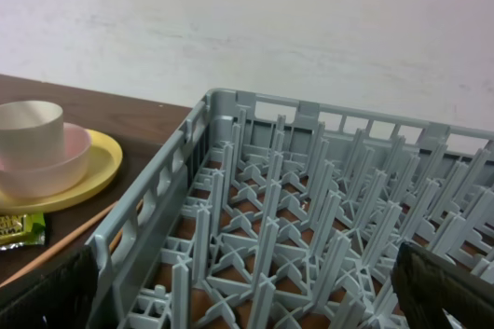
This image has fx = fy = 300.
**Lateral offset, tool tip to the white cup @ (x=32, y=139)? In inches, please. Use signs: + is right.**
-8.3

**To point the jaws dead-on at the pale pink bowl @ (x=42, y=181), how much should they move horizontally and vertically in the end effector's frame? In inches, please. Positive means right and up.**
[-8.4, -3.3]

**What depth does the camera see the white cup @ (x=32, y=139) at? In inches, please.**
12.0

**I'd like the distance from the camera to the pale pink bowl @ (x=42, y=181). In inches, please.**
12.7

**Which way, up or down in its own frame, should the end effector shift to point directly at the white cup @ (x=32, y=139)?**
down

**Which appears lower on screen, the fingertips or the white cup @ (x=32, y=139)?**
the fingertips

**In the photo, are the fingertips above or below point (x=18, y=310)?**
above

